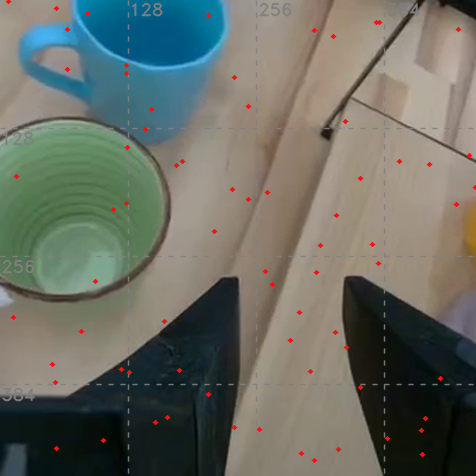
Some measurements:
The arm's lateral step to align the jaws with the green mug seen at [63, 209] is 12.1 centimeters left.
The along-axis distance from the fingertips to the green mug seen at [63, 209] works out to 16.8 centimeters.
